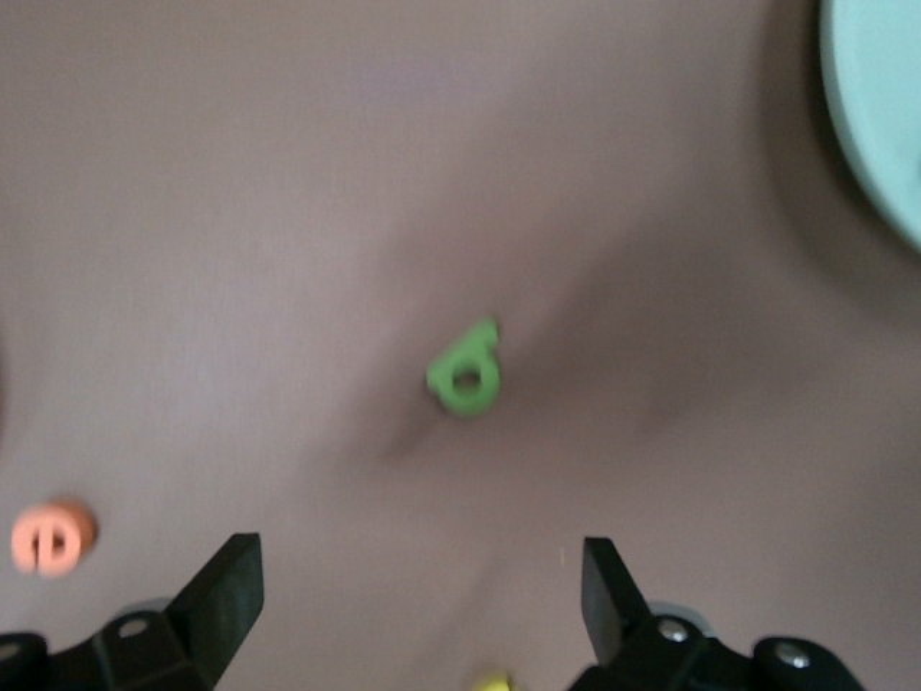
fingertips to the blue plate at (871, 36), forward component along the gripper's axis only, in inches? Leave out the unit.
2.0
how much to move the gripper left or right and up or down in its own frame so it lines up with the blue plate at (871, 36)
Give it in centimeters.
15.5 right / 16.5 up
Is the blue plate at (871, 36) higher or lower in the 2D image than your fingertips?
higher
